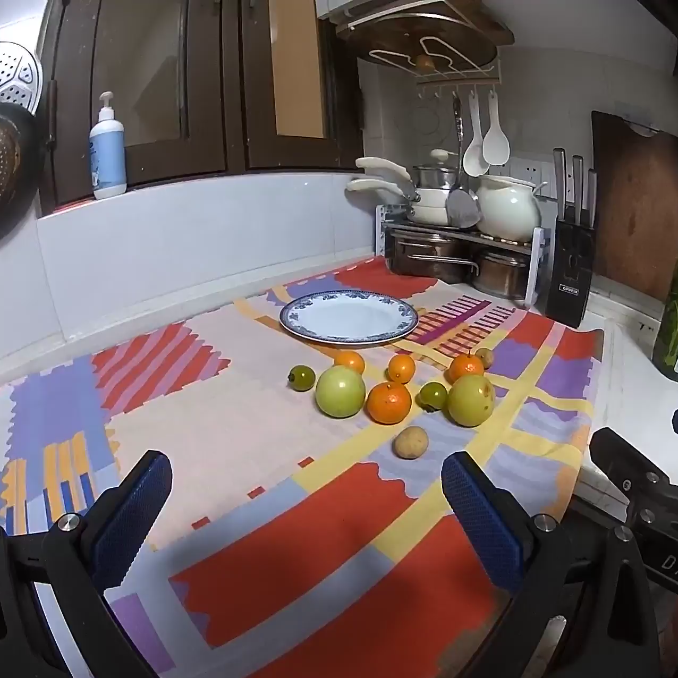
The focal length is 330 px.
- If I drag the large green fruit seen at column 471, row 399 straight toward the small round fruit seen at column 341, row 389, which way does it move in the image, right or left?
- Left
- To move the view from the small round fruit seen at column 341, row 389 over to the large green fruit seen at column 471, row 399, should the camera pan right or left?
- Right
